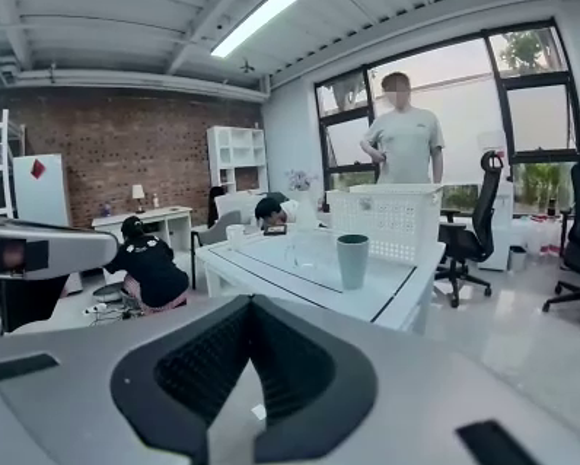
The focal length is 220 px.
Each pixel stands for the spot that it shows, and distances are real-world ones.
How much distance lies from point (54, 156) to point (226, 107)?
109.99 inches

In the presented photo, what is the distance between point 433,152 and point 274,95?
3192 mm

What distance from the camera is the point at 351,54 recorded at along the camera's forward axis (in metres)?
2.463

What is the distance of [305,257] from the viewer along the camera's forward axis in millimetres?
783

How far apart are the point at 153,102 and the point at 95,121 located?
898 mm

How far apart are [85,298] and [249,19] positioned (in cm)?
325.3

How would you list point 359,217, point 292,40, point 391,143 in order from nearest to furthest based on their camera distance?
point 359,217, point 391,143, point 292,40

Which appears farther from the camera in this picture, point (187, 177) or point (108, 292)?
point (187, 177)

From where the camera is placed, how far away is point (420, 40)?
190.9cm

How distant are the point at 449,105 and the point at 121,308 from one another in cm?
424.5

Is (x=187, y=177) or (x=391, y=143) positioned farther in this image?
(x=187, y=177)

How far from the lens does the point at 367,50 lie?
2.301 meters

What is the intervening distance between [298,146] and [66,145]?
3.506 meters

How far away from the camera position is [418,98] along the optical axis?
94.42 inches

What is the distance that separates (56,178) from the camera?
1.421 m

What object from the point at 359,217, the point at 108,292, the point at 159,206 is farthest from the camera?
the point at 159,206

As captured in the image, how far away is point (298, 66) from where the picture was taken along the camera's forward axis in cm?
296.8

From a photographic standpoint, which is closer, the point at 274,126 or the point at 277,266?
the point at 277,266

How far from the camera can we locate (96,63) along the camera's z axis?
5.616 feet

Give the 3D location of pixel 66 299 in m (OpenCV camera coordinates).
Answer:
(-2.282, 0.843, 1.631)

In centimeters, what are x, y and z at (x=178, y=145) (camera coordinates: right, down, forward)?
(-169.0, -130.0, 288.5)

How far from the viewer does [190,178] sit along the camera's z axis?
3.124 metres

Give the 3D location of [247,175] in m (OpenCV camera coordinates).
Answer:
(-0.774, -1.025, 3.839)
